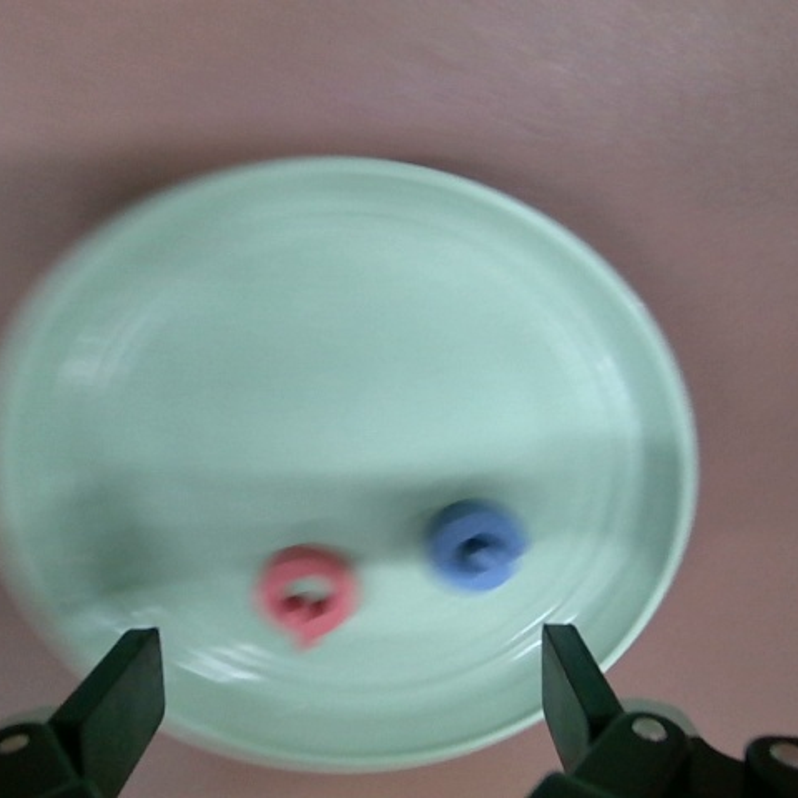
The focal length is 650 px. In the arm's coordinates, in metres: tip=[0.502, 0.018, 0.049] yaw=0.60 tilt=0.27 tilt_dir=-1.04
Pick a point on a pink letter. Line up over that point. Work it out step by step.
Pink letter: pixel (305, 592)
Spot straight below the gripper: (362, 529)
Offset right in the image ≈ -0.019 m
Offset up in the image ≈ -0.023 m
Image right, in the arm's axes = (cos(yaw), sin(yaw)) = (cos(0.60), sin(0.60)) = (0.825, 0.565)
Image up, in the arm's axes = (-sin(yaw), cos(yaw)) = (-0.565, 0.825)
Move = offset right × image right + offset up × image up = -0.019 × (0.825, 0.565) + (-0.023) × (-0.565, 0.825) = (-0.003, -0.030) m
New position = tip + move = (0.502, 0.018) + (-0.003, -0.030) = (0.499, -0.012) m
Length of the move = √((-0.003)² + (-0.030)²) = 0.030 m
Lined up already (within 0.02 m)? 0.030 ≥ 0.02, so no
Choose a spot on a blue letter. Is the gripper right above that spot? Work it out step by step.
Blue letter: pixel (474, 542)
Spot straight below the gripper: (362, 529)
Offset right in the image ≈ 0.036 m
Offset up in the image ≈ -0.004 m
Image right, in the arm's axes = (cos(yaw), sin(yaw)) = (cos(0.60), sin(0.60)) = (0.825, 0.565)
Image up, in the arm's axes = (-sin(yaw), cos(yaw)) = (-0.565, 0.825)
Move = offset right × image right + offset up × image up = 0.036 × (0.825, 0.565) + (-0.004) × (-0.565, 0.825) = (0.032, 0.017) m
New position = tip + move = (0.502, 0.018) + (0.032, 0.017) = (0.534, 0.035) m
Length of the move = √(0.032² + 0.017²) = 0.036 m
Lined up (within 0.02 m)? 0.036 ≥ 0.02, so no
